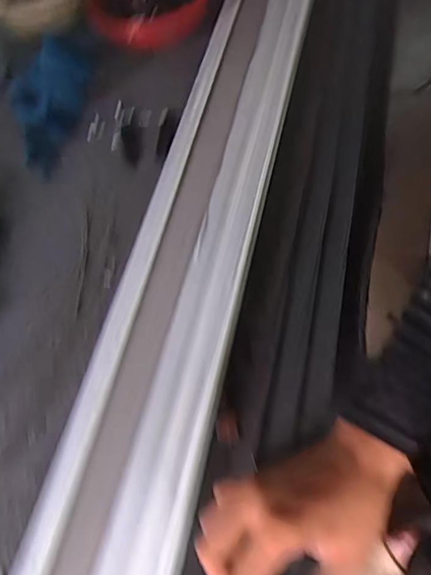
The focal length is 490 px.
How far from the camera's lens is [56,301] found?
544mm

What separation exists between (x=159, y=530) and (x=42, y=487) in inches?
4.79

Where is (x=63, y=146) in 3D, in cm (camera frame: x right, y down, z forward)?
(-20.0, -18.6, 66.0)

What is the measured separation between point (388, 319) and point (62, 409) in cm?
130.8

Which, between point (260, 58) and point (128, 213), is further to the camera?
point (260, 58)

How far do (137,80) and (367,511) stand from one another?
619mm

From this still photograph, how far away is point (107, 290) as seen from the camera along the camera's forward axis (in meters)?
0.548

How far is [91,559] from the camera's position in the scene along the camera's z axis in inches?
15.40

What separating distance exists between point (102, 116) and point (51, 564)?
0.541m

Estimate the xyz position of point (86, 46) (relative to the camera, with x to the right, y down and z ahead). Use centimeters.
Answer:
(-17.9, -33.5, 69.3)

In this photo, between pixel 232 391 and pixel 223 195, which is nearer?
pixel 232 391

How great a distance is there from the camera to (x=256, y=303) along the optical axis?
20.72 inches

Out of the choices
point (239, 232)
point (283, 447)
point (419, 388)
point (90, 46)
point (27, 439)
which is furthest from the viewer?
point (90, 46)

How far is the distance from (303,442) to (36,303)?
32.3cm

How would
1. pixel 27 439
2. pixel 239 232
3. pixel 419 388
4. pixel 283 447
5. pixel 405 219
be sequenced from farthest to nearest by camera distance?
pixel 405 219
pixel 239 232
pixel 27 439
pixel 283 447
pixel 419 388

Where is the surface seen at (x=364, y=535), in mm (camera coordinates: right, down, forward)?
(103, 171, 331)

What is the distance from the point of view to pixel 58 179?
617 millimetres

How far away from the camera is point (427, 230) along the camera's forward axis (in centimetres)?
189.9

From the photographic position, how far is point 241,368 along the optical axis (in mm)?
480

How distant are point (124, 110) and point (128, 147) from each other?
6.8cm

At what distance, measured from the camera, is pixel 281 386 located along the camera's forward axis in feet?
1.497

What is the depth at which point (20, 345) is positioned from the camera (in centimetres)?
53.1
